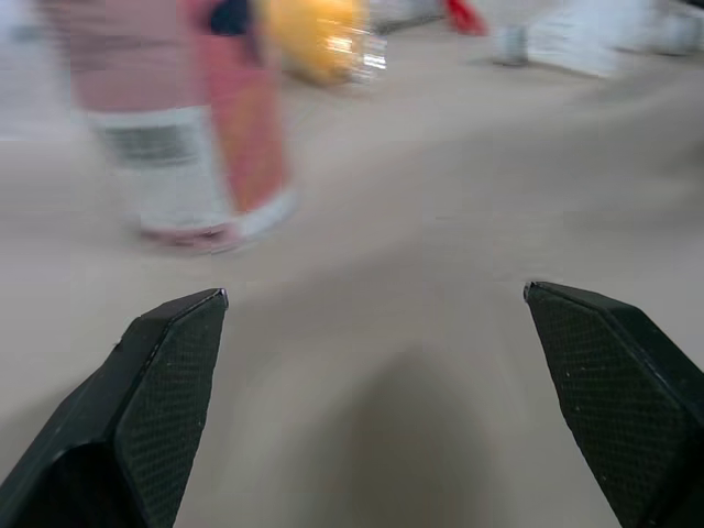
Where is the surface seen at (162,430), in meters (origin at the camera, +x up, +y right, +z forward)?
(-0.026, -0.030, 0.067)

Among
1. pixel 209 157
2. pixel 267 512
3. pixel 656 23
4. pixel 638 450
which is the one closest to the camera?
pixel 638 450

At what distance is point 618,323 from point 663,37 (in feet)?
1.28

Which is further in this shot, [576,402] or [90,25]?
[90,25]

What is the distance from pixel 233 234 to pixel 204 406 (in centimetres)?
9.5

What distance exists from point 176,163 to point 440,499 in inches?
5.00

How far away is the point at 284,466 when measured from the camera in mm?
94

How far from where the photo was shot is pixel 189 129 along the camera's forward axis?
14.1 centimetres

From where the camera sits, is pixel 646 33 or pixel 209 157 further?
pixel 646 33

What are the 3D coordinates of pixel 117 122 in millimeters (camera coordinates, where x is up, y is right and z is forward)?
(44, -75, 136)

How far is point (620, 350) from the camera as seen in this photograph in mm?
68

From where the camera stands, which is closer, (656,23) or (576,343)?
(576,343)

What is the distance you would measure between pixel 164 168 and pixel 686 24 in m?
0.40

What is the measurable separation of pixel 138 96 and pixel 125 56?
11 mm

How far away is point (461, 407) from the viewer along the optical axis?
105 millimetres

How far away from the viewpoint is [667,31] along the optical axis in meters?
0.34

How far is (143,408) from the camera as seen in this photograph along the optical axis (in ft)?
0.20

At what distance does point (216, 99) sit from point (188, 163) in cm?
2.3

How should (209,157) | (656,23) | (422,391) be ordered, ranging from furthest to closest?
(656,23) > (209,157) > (422,391)

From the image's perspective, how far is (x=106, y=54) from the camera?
123mm

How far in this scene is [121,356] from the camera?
0.07m

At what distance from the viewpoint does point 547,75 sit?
33.0cm

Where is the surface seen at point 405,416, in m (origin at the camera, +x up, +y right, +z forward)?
(-0.037, 0.013, 0.105)
